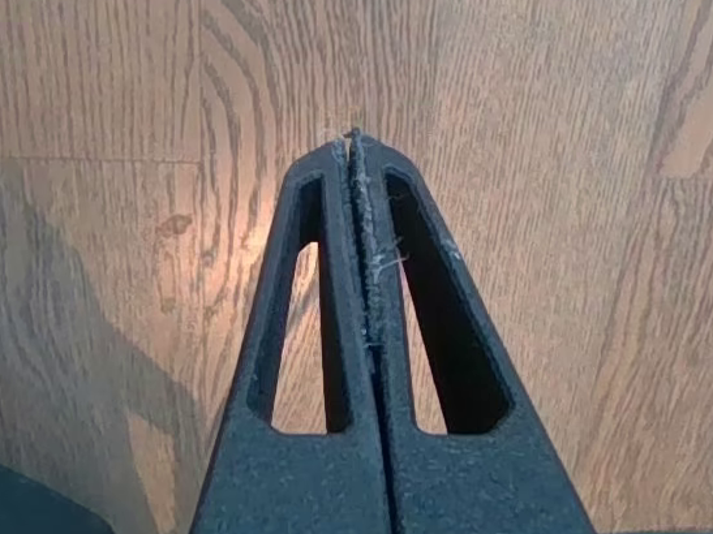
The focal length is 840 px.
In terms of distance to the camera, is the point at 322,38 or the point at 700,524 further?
the point at 700,524

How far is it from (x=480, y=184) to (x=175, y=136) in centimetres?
17.1

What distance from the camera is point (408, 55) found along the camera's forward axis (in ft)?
1.432

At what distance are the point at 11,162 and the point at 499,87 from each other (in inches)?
10.69

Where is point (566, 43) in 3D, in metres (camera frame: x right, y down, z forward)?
(0.108, -0.116, 0.439)

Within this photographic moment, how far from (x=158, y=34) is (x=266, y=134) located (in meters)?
0.079

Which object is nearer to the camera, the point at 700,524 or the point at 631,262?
the point at 631,262

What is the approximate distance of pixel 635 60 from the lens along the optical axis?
446 mm

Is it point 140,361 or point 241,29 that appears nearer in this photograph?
point 241,29

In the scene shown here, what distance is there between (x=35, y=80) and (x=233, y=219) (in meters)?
0.133

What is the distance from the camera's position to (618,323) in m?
0.523

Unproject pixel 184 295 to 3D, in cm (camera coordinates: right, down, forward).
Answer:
(-10.4, 1.7, 49.9)

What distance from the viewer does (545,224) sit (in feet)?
1.602

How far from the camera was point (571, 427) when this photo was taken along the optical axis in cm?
55.9

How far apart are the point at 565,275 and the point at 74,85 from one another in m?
0.299

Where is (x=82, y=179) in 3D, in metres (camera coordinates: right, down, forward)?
(-0.155, -0.049, 0.459)

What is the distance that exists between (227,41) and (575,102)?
0.617 ft

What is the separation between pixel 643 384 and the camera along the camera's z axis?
0.546 metres

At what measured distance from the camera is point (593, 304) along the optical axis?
20.32 inches

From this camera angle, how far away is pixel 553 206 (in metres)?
0.483

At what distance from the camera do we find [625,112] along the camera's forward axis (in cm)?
45.9
